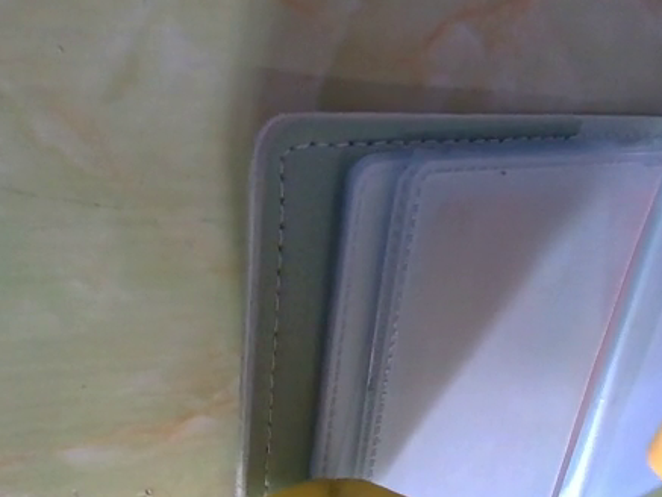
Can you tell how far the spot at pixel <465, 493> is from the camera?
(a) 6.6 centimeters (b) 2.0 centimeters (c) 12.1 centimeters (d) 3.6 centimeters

c

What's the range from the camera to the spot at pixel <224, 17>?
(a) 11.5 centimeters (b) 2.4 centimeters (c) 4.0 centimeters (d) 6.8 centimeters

d

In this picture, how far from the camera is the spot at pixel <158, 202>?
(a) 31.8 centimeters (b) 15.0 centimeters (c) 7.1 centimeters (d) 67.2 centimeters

c

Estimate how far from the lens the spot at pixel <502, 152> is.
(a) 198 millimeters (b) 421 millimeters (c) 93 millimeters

c

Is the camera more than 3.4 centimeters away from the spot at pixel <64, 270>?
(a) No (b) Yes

b

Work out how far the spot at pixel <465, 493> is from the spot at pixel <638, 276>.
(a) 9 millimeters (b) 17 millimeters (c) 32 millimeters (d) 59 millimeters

d

